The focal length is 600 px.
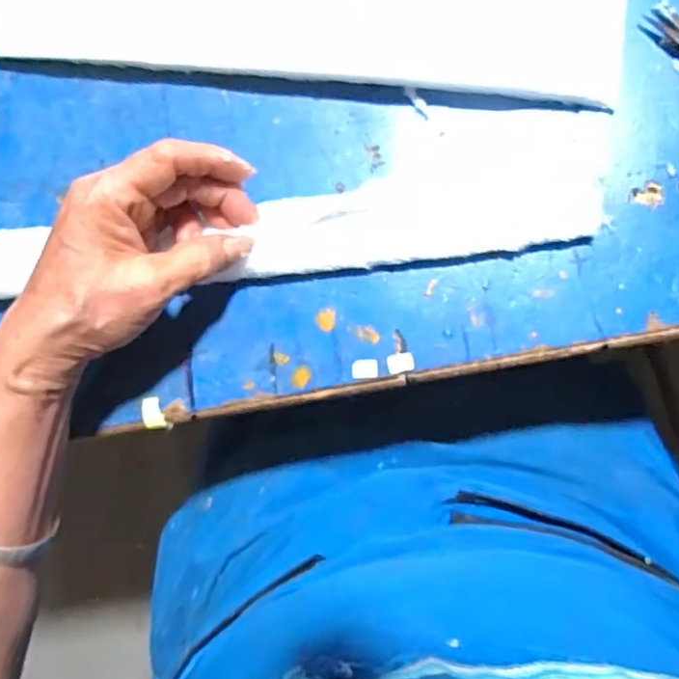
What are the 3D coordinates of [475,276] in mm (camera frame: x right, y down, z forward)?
(71, -33, 310)

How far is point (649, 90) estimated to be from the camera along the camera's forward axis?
0.298m

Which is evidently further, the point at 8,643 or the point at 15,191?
the point at 15,191

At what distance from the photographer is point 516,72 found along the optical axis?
308mm

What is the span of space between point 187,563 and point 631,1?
1.419 feet

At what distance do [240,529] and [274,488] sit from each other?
3.3cm

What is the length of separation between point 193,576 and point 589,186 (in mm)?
339

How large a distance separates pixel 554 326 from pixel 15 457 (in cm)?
25.9

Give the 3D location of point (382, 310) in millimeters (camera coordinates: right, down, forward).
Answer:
(23, -16, 315)

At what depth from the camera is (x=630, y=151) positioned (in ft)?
0.984

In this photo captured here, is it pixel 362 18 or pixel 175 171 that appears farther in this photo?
pixel 362 18

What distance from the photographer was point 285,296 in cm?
32.3

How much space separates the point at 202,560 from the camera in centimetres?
41.0

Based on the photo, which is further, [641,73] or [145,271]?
[641,73]

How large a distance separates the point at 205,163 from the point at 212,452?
0.849ft

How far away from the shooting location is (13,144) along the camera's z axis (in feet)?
1.124

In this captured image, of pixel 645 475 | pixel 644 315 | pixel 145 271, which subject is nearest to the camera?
pixel 145 271

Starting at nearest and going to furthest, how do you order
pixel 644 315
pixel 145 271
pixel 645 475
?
pixel 145 271
pixel 644 315
pixel 645 475

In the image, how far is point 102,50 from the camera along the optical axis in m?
0.328

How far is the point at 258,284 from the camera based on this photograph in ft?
1.059

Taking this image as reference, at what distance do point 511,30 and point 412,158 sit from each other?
0.288 feet

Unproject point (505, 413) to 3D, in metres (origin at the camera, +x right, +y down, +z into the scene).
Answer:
(0.135, 0.059, 0.492)

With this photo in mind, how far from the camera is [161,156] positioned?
26.4 centimetres
